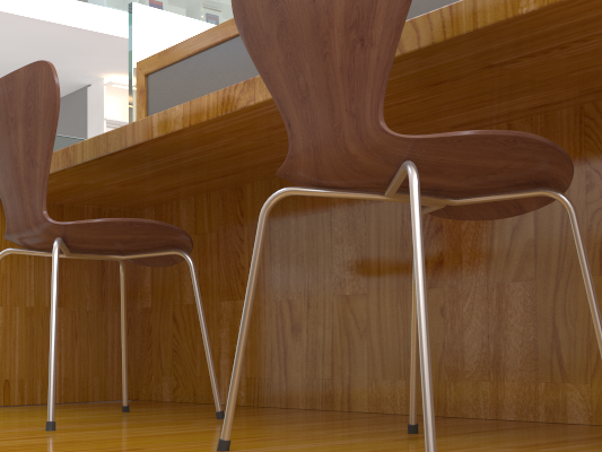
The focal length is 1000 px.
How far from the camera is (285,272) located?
241 cm

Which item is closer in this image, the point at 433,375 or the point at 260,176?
the point at 433,375

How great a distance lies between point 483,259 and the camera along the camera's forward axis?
6.23 feet

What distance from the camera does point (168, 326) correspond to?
111 inches

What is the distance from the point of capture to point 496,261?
1874 mm

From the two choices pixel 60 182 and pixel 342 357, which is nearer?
pixel 342 357

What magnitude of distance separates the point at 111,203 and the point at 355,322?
99cm

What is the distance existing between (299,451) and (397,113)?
0.71 m

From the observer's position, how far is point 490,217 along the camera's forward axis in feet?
4.84

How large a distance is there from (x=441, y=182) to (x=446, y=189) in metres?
0.06

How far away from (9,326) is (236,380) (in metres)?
1.53

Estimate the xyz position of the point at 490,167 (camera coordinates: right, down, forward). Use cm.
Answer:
(24, -7, 125)

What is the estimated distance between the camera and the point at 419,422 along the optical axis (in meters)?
1.83

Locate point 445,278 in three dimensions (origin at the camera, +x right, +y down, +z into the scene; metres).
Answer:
(0.29, 0.10, 1.98)

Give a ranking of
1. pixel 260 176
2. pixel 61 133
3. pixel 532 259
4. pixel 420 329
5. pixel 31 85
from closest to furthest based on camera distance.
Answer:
pixel 420 329, pixel 532 259, pixel 31 85, pixel 260 176, pixel 61 133

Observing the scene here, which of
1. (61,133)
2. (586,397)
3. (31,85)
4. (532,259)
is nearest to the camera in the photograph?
(586,397)

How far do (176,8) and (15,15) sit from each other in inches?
59.7

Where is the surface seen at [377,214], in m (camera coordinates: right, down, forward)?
(0.17, -0.03, 2.15)

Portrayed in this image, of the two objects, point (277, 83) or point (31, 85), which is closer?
point (277, 83)

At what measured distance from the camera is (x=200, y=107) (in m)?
1.89

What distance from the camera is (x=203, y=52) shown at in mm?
2852

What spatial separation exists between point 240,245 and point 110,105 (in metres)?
7.84

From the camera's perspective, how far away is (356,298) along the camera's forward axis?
2.19m
